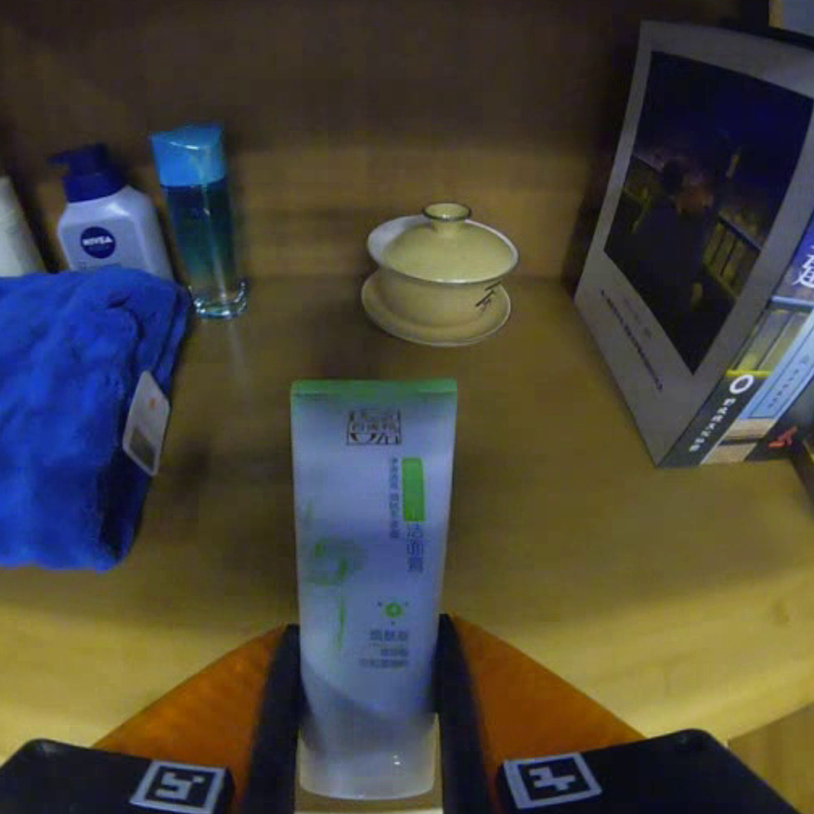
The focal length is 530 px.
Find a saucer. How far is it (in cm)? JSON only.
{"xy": [436, 335], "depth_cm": 30.5}
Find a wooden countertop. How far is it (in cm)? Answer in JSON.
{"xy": [612, 549], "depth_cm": 22.4}
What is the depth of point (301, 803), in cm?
14.7
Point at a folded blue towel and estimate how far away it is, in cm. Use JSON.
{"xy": [16, 419], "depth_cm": 20.3}
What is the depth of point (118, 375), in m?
0.224
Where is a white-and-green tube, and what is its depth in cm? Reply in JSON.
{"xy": [369, 580], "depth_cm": 11.7}
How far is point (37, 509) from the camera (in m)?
0.183
